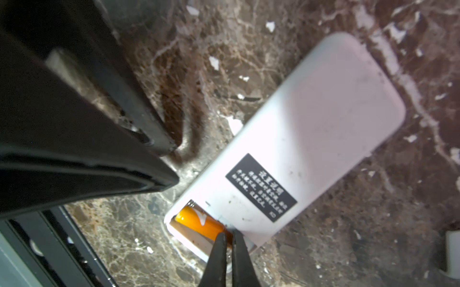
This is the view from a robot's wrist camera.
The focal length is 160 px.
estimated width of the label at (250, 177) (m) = 0.017
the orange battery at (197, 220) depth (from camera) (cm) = 9.1
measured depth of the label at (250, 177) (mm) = 82
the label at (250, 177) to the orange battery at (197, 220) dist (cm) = 3.8
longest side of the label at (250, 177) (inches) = 1.4
